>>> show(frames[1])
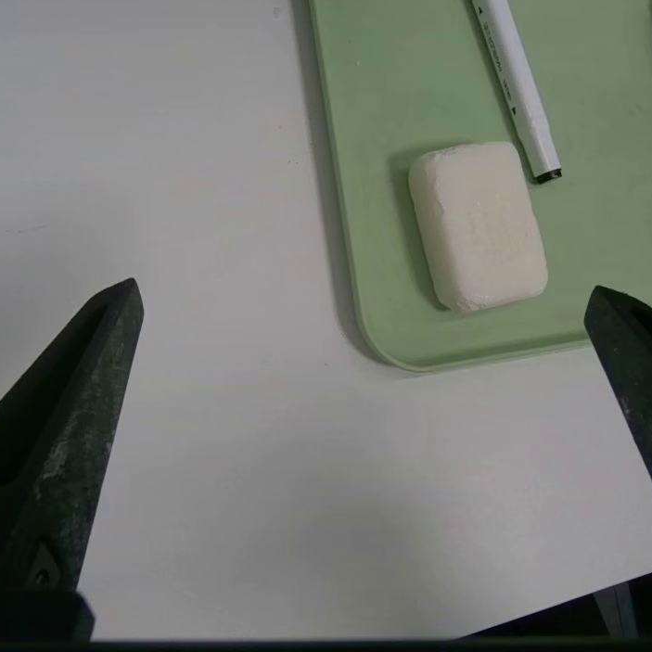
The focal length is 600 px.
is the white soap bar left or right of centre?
right
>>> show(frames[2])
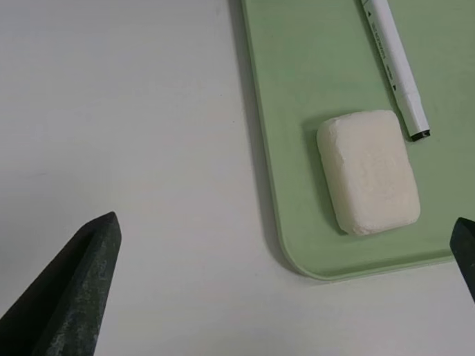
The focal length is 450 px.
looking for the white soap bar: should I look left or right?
right
